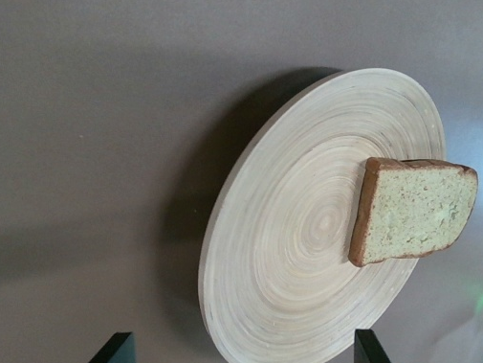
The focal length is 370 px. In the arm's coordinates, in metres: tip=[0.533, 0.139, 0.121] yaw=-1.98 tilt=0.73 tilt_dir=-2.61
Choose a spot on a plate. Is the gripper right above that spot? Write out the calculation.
Plate: at (296, 251)
Spot straight below the gripper: (145, 217)
Offset right in the image ~ 0.126 m
Offset up in the image ~ -0.076 m
Image right, in the arm's axes = (cos(yaw), sin(yaw)) = (cos(-1.98), sin(-1.98)) = (-0.398, -0.917)
Image up, in the arm's axes = (-sin(yaw), cos(yaw)) = (0.917, -0.398)
Move = offset right * image right + offset up * image up = 0.126 * (-0.398, -0.917) + (-0.076) * (0.917, -0.398) = (-0.120, -0.085) m
Target = tip + move = (0.533, 0.139) + (-0.120, -0.085) = (0.413, 0.054) m
Length of the move = sqrt((-0.120)**2 + (-0.085)**2) = 0.147 m
Lined up (within 0.02 m)? 0.147 >= 0.02, so no
